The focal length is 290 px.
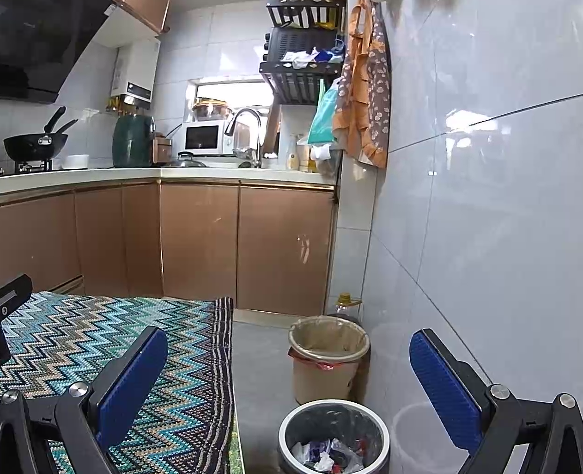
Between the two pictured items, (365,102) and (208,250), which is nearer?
(365,102)

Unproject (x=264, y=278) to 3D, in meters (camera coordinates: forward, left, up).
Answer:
(1.413, 0.137, -0.205)

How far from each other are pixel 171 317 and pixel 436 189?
2.022 ft

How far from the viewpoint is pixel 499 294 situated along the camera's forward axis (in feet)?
0.853

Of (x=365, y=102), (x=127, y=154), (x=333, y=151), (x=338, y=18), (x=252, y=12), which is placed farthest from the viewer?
(x=252, y=12)

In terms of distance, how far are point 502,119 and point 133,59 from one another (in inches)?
79.17

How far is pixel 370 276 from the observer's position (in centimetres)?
103.7

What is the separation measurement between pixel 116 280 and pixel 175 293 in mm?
455

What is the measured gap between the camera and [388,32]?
2.693 ft

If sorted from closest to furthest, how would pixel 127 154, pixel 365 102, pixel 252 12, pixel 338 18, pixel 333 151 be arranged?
pixel 365 102 < pixel 333 151 < pixel 338 18 < pixel 127 154 < pixel 252 12

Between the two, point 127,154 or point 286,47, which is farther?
point 127,154

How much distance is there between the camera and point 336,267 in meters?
1.179

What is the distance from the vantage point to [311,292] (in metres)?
1.404

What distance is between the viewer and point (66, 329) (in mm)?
455

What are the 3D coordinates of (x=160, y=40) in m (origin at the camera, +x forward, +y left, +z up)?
(1.725, 1.047, 1.602)

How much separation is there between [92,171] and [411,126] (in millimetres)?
1063

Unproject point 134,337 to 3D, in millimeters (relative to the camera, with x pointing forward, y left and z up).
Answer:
(489, 318, -202)

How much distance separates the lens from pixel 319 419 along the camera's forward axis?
24.21 inches

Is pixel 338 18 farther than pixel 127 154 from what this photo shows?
No

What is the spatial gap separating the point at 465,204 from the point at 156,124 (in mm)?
2121

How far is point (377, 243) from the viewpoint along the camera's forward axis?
992 millimetres

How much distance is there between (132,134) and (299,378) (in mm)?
1462

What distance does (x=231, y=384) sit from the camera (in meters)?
0.412
